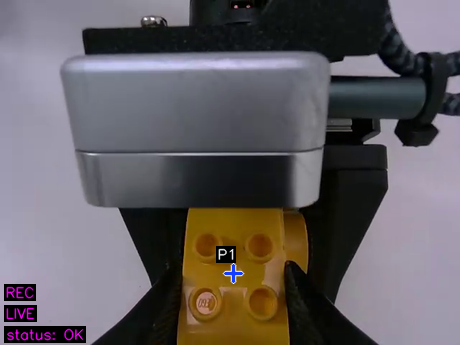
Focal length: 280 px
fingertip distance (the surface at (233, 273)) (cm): 1.3
